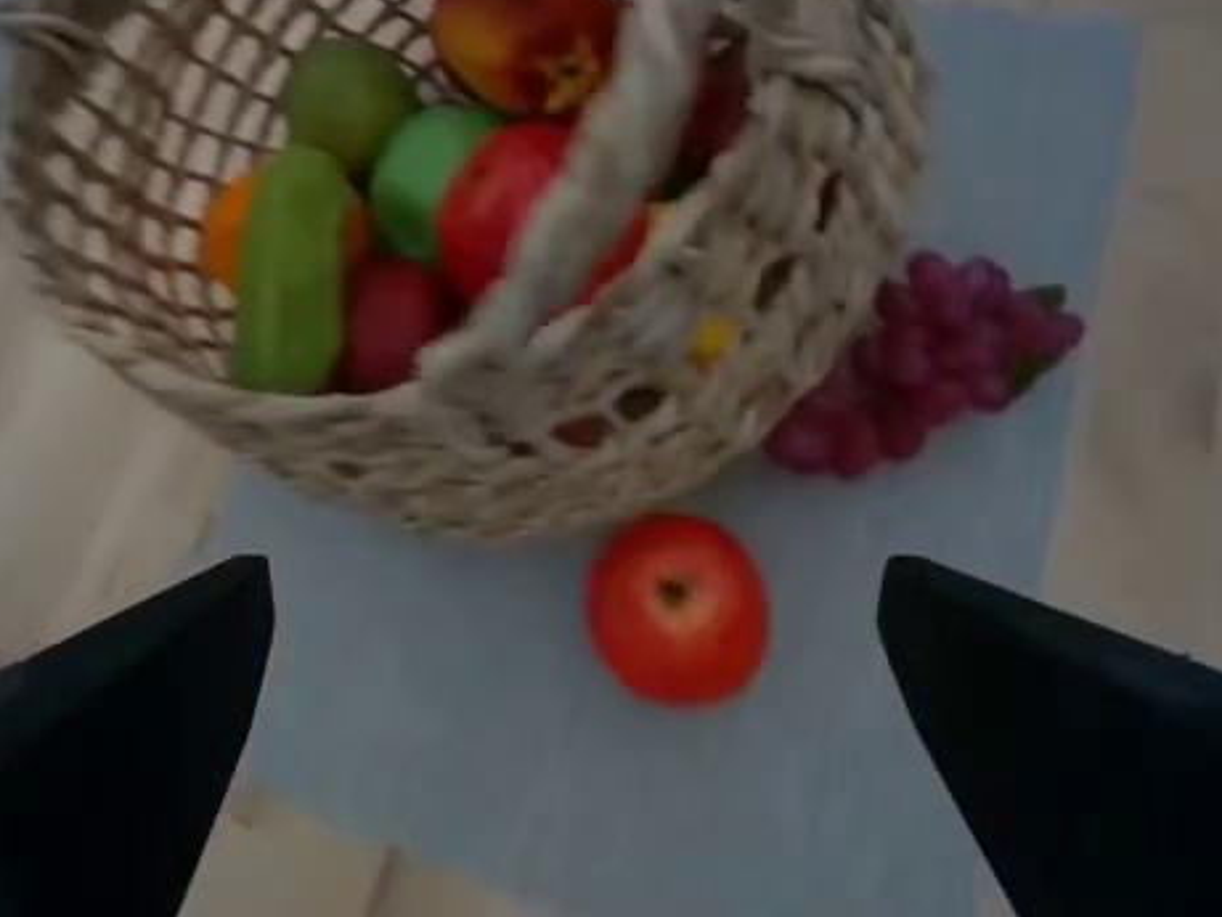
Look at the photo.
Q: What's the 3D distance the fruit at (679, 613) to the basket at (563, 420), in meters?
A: 0.127 m
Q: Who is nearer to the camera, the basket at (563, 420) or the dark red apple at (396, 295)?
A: the basket
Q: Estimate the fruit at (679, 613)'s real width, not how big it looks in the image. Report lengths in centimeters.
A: 6.9 cm
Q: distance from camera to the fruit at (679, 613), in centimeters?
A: 32.4 cm
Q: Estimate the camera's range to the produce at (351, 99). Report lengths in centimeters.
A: 40.1 cm
